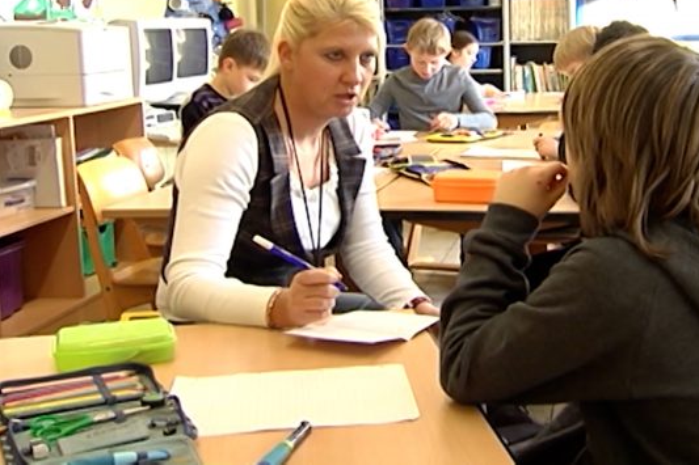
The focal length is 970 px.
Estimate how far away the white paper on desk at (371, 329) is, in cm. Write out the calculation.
Endpoints: (291, 329), (428, 328)
Actual size ≈ 19.8 cm
Apparent size = sqrt((428 - 291)^2 + (329 - 328)^2) = 137 px
Depth = focal length * actual size / apparent size = 970 * 19.8 / 137 = 140.2 cm
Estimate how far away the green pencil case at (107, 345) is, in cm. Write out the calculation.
Endpoints: (53, 347), (177, 336)
Actual size ≈ 16.3 cm
Apparent size = sqrt((177 - 53)^2 + (347 - 336)^2) = 124 px
Depth = focal length * actual size / apparent size = 970 * 16.3 / 124 = 127.5 cm
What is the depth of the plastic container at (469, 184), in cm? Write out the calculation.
Endpoints: (430, 185), (496, 185)
Actual size ≈ 17.2 cm
Apparent size = 496 - 430 = 66 px
Depth = focal length * actual size / apparent size = 970 * 17.2 / 66 = 252.8 cm
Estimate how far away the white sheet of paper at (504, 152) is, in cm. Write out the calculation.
Endpoints: (460, 154), (539, 157)
Actual size ≈ 26.8 cm
Apparent size = sqrt((539 - 460)^2 + (157 - 154)^2) = 79 px
Depth = focal length * actual size / apparent size = 970 * 26.8 / 79 = 329.1 cm
